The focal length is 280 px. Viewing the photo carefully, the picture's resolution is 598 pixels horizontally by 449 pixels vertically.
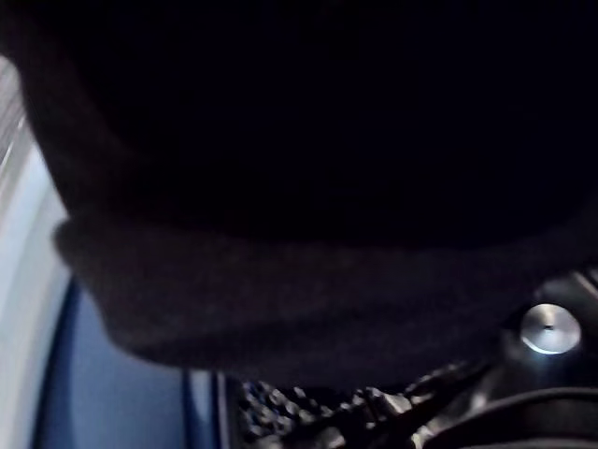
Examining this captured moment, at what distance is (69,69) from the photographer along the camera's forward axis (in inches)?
2.06

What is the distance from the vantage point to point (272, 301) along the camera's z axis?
6.2 cm

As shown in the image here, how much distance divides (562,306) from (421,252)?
0.056 meters

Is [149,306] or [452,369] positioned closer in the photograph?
[149,306]

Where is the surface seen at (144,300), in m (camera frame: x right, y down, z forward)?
(-0.036, 0.015, 0.062)

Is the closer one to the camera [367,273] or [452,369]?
[367,273]

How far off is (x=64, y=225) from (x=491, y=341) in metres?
0.116

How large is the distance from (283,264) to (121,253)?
0.035 meters

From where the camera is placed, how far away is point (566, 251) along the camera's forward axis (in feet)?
0.214

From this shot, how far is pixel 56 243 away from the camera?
6.4 cm

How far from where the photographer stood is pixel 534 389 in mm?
76

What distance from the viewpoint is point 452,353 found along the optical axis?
75 mm

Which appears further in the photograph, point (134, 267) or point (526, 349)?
point (526, 349)

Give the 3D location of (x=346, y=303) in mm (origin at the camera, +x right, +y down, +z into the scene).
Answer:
(9, 16, 62)

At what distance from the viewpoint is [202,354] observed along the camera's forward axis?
66 mm

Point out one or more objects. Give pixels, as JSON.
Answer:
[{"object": "dark cloth", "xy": [299, 187]}]

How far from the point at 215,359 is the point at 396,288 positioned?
0.046 metres

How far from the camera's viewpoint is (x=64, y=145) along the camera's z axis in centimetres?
5.8
